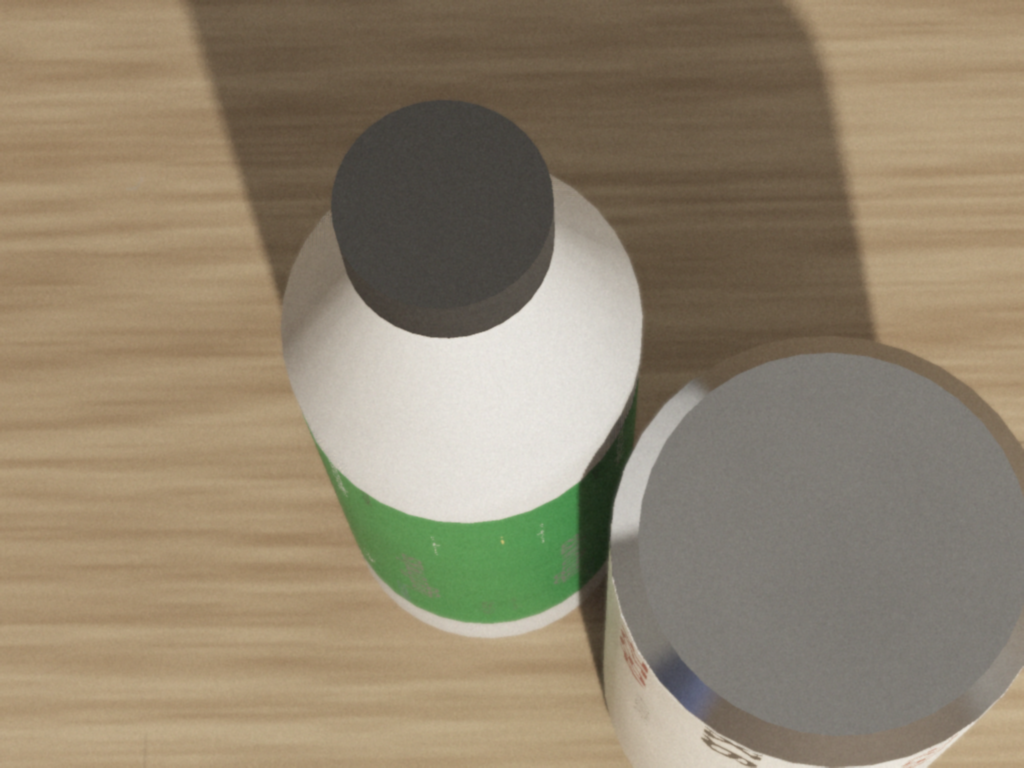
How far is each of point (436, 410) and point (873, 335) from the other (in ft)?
0.55

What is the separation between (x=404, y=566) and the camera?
0.42 meters

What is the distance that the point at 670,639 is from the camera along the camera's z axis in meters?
0.34

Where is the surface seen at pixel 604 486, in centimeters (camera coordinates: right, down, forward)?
(1.6, 1.7, 39.2)

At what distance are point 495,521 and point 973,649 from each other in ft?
0.26

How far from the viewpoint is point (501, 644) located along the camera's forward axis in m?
0.47

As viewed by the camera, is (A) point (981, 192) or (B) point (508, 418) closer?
(B) point (508, 418)

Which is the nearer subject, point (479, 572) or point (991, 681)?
point (991, 681)

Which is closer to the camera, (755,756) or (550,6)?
(755,756)

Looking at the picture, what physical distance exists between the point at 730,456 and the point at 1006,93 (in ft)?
0.59

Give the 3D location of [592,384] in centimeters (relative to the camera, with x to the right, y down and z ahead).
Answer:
(1.2, 0.0, 34.9)

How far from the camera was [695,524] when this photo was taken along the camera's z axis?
1.135ft

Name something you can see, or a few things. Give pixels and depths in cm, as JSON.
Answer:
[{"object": "bottle", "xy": [467, 368], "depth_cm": 33.2}]

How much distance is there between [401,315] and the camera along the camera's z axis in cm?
31.5

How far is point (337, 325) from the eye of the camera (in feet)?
1.11

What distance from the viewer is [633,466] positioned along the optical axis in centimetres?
35.2

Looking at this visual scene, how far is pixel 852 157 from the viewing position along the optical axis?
1.617ft

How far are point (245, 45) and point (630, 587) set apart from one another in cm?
20.4
